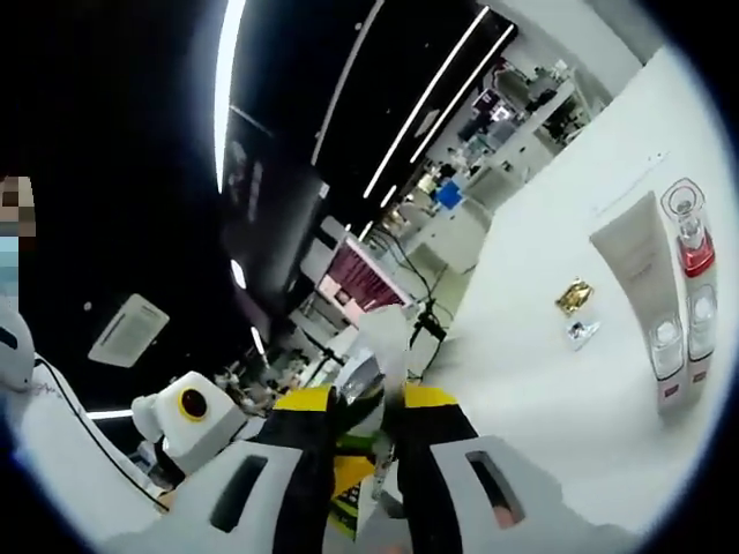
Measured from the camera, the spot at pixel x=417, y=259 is 3.9 meters away.
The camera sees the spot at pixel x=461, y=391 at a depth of 0.4 meters.
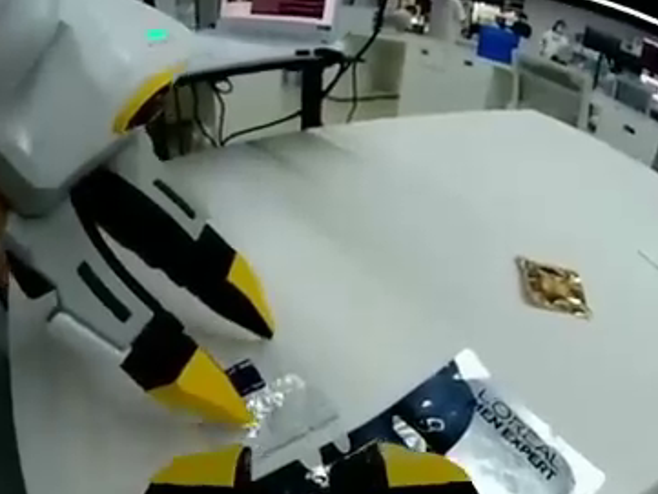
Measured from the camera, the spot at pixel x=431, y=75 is 2.6 meters away.
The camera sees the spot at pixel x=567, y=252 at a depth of 0.3 meters.
